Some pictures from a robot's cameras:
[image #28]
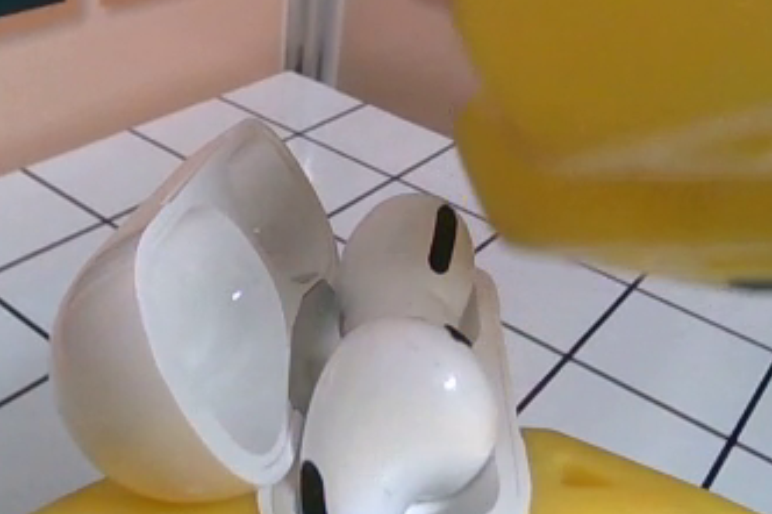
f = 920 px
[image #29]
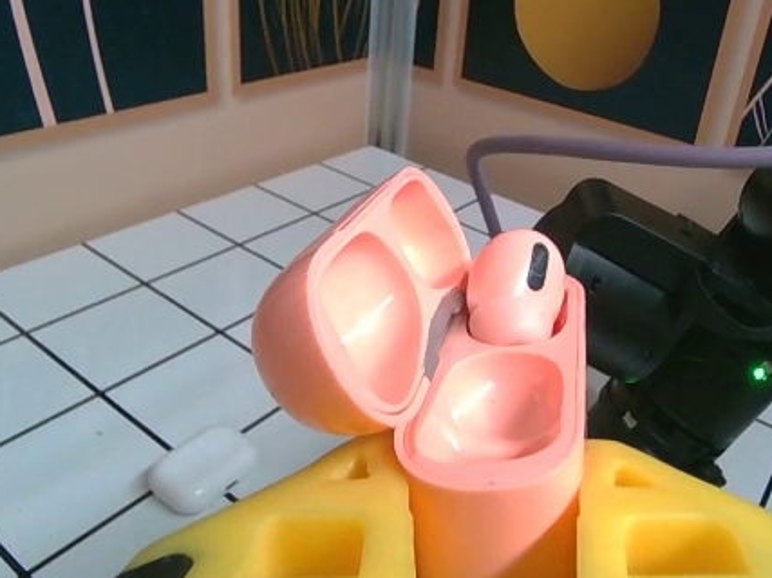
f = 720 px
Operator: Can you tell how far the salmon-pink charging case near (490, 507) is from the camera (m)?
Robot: 0.073 m
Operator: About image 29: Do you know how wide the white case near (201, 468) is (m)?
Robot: 0.042 m
